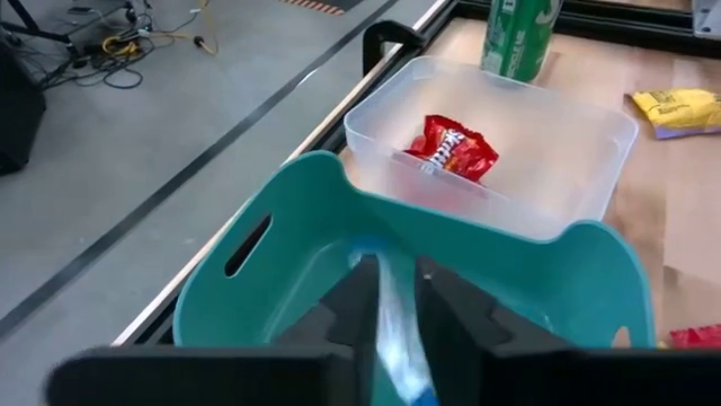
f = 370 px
which way does the teal bin near <282, 244> move in the image to get to the light blue packet near <397, 316>, up or down? -> down
In relation to the teal bin near <282, 244>, is the light blue packet near <397, 316> right or left in the image? -> right
Moving the gripper 8 inches ahead, are its fingertips carried past the teal bin near <282, 244>? -> yep
Moving forward 2 inches, would the gripper's fingertips stop short of the light blue packet near <397, 316>? -> yep
